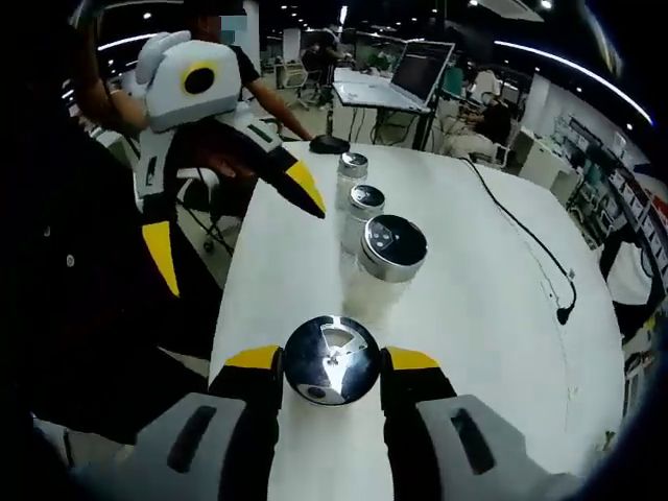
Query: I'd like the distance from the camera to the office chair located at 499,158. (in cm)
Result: 155 cm.
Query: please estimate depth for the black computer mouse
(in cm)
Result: 49 cm.
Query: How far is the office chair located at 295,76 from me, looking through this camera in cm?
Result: 271 cm.
